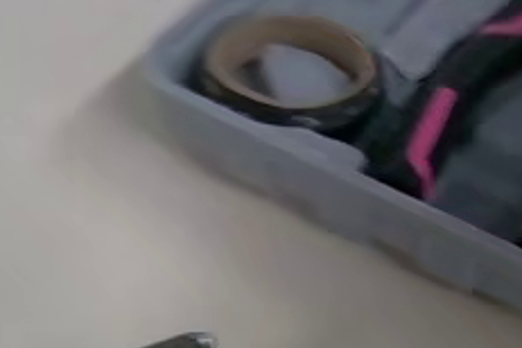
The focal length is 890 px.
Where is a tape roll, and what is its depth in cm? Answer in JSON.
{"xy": [236, 48], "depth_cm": 20.7}
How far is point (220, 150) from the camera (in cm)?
19.5
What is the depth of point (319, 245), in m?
0.191
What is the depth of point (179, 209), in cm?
19.2
